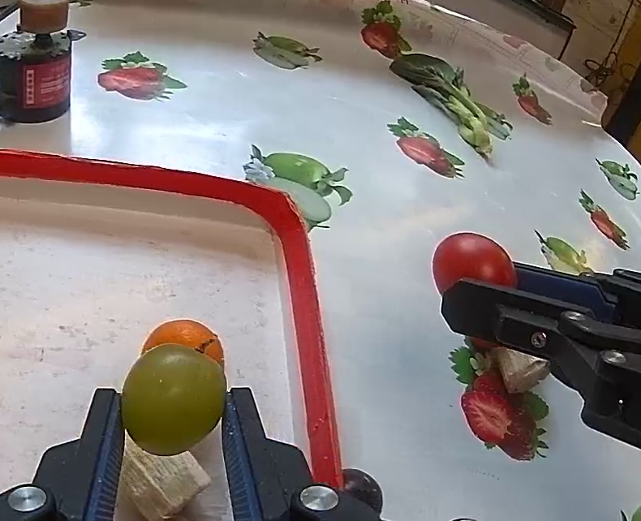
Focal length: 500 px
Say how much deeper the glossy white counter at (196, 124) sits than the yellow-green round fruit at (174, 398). 25.7 centimetres
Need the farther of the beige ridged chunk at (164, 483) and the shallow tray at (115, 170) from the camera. the shallow tray
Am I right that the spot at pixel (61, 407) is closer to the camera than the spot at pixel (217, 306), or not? yes
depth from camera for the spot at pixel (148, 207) 27.5 centimetres
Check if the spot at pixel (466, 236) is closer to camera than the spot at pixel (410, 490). yes
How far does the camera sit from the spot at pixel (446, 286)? 18.0 centimetres
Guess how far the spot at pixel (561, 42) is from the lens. 136.8 centimetres
